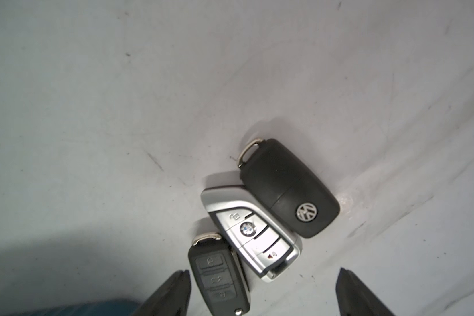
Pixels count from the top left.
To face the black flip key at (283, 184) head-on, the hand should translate 1.0 cm to the right and 3.2 cm up.
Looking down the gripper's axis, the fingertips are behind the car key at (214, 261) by 2.9 cm.
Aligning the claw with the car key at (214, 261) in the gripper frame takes 3.5 cm to the left and 2.2 cm down.
